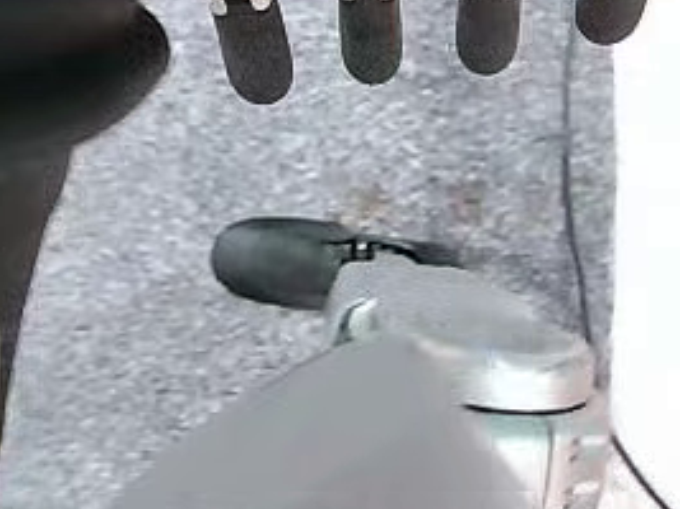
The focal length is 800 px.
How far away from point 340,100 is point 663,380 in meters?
0.362

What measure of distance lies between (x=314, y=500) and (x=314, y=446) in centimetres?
2.2

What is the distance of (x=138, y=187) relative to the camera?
2.136ft

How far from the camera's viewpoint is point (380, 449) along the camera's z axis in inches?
6.70

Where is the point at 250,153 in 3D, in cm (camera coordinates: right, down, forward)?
(-6.9, -8.0, 65.3)

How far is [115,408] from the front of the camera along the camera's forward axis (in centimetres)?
64.9

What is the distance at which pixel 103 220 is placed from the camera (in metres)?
0.650

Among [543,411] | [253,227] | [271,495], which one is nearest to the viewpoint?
[271,495]

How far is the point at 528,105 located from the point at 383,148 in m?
0.126

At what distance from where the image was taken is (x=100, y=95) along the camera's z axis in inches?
2.52

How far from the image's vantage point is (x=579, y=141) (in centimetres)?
64.8

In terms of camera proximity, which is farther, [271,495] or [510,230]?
[510,230]

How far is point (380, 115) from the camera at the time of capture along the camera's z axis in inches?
25.67

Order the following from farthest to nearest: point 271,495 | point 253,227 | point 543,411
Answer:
1. point 253,227
2. point 543,411
3. point 271,495

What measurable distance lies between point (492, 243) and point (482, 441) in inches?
18.52

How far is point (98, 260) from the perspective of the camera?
65.0 cm

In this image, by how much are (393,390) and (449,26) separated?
1.667ft

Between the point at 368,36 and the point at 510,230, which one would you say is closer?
the point at 368,36

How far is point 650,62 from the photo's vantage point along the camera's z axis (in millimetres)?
656

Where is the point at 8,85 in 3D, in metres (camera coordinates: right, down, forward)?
(-0.022, -0.011, 0.057)

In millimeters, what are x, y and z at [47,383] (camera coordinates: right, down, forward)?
(-224, 100, 648)

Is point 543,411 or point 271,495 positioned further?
point 543,411

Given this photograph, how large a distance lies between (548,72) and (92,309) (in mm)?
413
